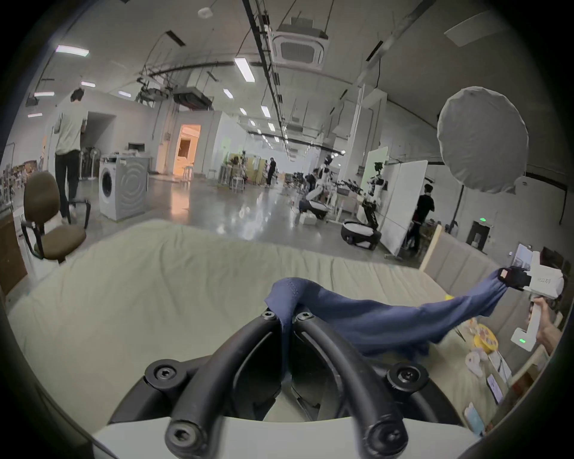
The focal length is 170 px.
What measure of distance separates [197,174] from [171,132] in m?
2.417

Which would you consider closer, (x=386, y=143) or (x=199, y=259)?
(x=199, y=259)

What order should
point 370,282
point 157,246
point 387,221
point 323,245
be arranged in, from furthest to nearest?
point 387,221 → point 323,245 → point 370,282 → point 157,246

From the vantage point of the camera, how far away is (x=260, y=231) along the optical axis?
2579 millimetres

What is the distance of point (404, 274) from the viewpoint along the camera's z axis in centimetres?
92.4

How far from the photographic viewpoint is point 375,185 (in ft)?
8.192

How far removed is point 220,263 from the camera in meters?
0.644

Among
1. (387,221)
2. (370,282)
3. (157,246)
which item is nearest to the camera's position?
(157,246)

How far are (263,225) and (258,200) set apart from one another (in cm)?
204.4

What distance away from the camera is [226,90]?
5.378 m

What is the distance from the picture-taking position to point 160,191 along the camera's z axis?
3451 millimetres

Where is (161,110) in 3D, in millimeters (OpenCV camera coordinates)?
(-5159, -4928, 4540)

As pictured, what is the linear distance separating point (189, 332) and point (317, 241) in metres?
2.457

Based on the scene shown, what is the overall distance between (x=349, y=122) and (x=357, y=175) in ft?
8.688

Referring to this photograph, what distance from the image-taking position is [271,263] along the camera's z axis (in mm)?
747

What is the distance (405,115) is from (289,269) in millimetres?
8408

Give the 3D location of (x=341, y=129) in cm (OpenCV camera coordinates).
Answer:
(234.1, -435.1, 628.8)

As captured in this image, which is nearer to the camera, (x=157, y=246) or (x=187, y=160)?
(x=157, y=246)

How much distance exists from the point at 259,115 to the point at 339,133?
3.623 metres

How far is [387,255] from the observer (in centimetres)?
260.4

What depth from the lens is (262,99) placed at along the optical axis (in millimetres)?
5782

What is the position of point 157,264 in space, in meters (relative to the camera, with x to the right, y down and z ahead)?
(-0.490, 0.129, 0.514)

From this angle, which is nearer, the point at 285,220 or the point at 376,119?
the point at 285,220
